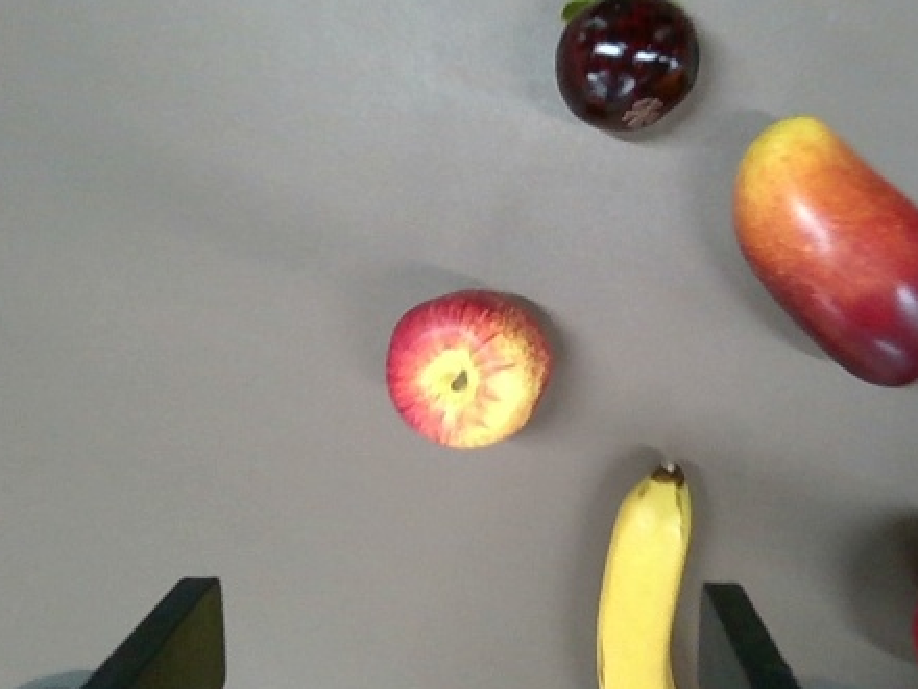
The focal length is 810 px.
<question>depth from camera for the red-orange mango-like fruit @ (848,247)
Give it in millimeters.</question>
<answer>316 millimeters</answer>
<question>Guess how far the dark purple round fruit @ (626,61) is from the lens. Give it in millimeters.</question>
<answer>330 millimeters</answer>
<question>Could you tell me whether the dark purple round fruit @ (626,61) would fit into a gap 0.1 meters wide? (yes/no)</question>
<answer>Yes</answer>
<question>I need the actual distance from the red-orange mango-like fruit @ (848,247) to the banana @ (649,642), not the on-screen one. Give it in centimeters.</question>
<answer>20.4 centimeters</answer>
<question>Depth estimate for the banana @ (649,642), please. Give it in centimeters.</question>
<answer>38.3 centimeters</answer>
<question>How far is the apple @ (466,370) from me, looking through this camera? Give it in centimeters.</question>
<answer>35.2 centimeters</answer>
